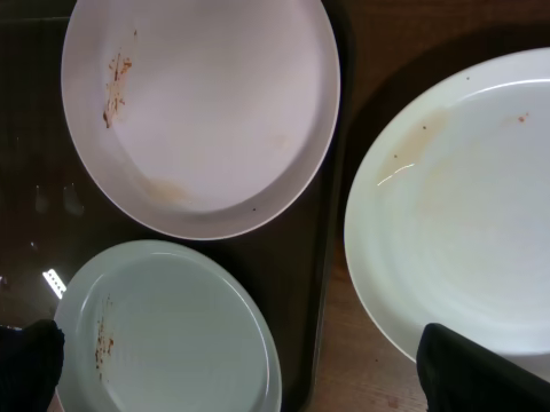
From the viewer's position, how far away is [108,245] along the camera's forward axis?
0.294 m

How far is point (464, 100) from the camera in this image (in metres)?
0.207

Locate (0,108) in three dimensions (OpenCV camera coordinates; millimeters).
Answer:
(-242, -87, 303)

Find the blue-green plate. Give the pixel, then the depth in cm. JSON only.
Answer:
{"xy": [167, 333], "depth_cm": 28.7}

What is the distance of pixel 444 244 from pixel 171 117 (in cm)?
19.5

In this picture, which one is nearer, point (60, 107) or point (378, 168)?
point (378, 168)

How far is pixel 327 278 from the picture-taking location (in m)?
0.253

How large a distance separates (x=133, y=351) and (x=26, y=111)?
8.78 inches

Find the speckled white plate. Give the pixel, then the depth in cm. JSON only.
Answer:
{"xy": [202, 104], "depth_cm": 25.0}

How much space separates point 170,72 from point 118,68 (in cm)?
3.8

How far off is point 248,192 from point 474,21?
163 millimetres

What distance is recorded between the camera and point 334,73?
206 millimetres

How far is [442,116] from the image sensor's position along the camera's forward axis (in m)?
0.212

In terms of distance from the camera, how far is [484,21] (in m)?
0.213

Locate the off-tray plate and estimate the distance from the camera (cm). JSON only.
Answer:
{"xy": [494, 206], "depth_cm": 22.0}

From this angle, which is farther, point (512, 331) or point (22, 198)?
point (22, 198)

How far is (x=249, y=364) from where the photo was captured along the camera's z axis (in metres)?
0.271

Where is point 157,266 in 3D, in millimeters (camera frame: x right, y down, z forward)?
(-90, 46, 276)

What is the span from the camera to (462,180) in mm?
221

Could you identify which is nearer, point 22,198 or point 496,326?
point 496,326
